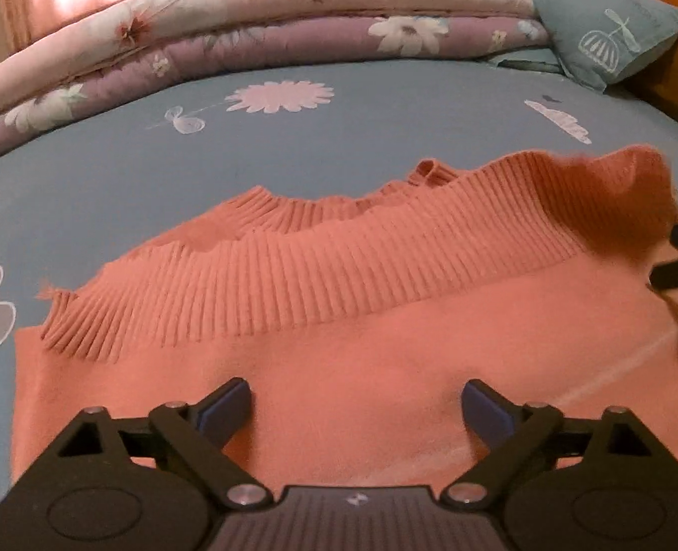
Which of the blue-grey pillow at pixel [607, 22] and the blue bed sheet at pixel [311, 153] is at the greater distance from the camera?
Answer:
the blue-grey pillow
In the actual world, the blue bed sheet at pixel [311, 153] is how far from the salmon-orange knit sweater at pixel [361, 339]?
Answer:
22.7 cm
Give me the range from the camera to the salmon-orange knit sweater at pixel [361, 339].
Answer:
17.6 cm
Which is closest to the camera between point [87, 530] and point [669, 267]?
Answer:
point [87, 530]
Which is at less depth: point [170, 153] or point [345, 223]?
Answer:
point [345, 223]
